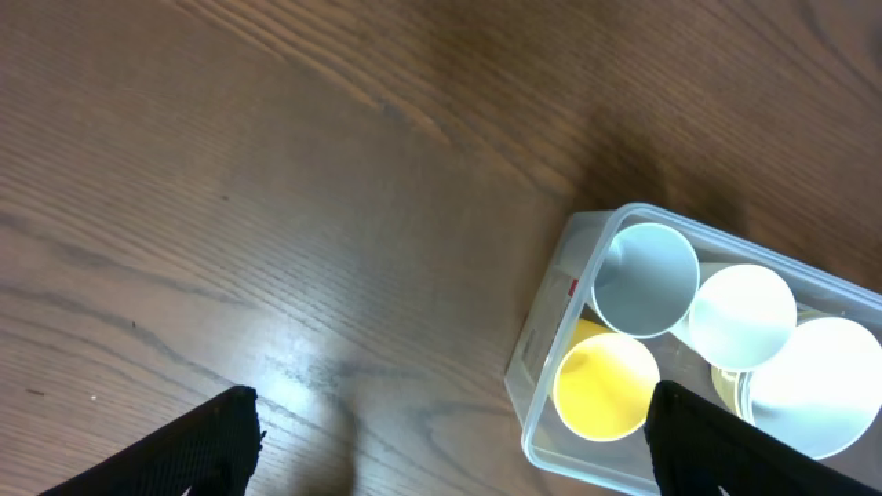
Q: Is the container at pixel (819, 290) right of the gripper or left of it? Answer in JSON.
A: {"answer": "right"}
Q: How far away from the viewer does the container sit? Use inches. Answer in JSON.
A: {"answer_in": 12.5}
